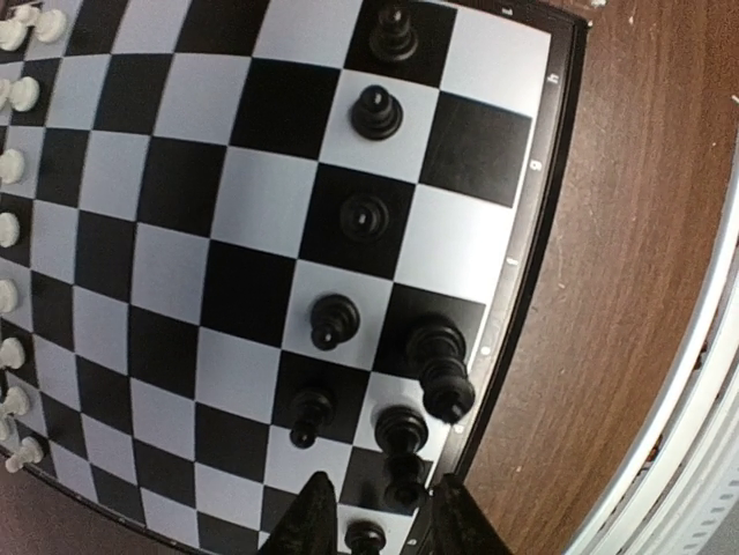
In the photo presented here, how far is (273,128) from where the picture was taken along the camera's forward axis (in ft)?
0.375

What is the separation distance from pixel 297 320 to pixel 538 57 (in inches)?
4.74

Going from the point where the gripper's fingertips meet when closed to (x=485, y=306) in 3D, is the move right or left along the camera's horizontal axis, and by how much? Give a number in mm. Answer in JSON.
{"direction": "right", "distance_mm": 33}

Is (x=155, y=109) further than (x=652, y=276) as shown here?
No

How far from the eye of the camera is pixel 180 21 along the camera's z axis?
0.106 m

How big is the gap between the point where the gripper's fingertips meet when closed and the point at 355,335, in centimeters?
4.8

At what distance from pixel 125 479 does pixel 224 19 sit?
205 millimetres

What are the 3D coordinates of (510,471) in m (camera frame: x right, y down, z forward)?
(0.059, 0.082, 0.156)

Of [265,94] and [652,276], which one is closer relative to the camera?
[265,94]

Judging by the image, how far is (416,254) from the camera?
0.397 ft

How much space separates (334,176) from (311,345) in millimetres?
56

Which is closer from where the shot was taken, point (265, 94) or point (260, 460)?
point (265, 94)

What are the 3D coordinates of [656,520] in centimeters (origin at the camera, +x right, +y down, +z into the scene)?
(16.5, 13.8, 16.2)

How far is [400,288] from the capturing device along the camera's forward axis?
0.123 m

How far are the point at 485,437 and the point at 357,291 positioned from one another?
8.6 cm

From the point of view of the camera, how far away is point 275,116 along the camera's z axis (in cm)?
11.3

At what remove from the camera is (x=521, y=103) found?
110mm

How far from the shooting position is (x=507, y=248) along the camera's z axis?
120mm

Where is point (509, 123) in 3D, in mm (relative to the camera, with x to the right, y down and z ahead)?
(41, -53, 112)

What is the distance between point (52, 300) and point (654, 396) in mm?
278

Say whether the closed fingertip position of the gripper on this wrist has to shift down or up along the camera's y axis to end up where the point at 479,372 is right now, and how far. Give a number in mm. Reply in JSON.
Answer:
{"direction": "up", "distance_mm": 24}

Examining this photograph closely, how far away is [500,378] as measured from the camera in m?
0.130

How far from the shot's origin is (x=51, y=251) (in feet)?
0.410

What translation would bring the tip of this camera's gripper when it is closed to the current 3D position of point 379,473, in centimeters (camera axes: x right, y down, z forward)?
(-0.1, 1.8, 4.5)
